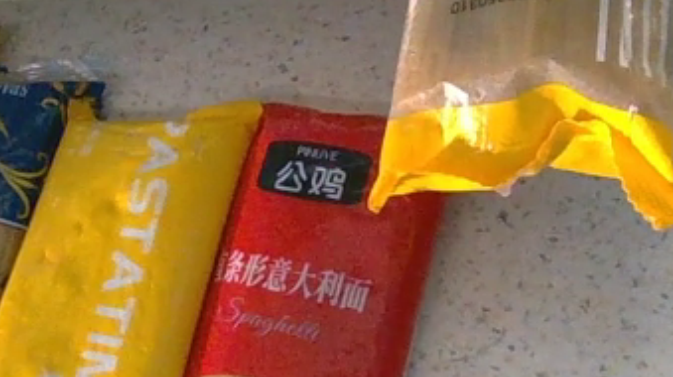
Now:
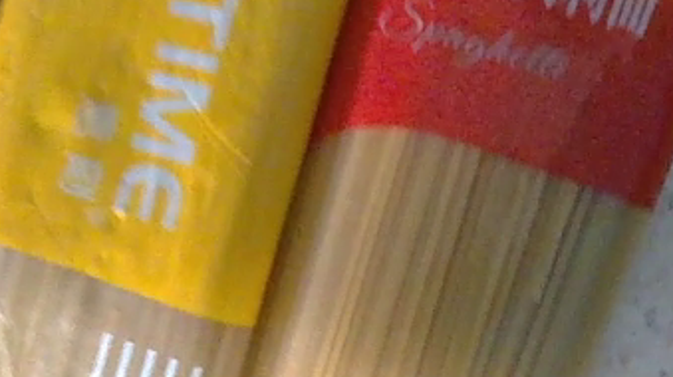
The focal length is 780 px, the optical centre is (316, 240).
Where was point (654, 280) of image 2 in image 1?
out of view
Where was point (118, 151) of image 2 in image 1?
out of view
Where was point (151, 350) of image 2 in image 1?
out of view
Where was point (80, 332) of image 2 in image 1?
out of view
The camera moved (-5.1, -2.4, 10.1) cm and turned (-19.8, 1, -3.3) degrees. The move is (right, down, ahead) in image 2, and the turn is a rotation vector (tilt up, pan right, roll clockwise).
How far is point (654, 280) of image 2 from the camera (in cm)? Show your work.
In image 1: out of view, so can't triangulate
Estimated depth ≈ 17.5 cm
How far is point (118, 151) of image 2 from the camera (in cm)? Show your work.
In image 1: out of view, so can't triangulate
Estimated depth ≈ 17.7 cm
